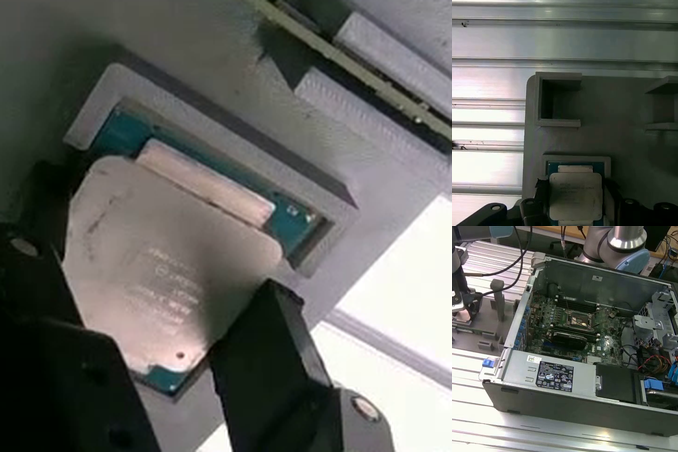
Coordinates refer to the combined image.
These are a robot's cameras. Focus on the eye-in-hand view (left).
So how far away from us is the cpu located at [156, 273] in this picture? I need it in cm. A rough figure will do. It's about 15 cm away.
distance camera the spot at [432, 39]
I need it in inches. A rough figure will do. It's about 6 in away.
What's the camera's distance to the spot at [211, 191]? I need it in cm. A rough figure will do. Estimated at 14 cm.
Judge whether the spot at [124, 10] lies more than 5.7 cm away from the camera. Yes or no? Yes.
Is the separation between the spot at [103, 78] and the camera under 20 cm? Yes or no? Yes.
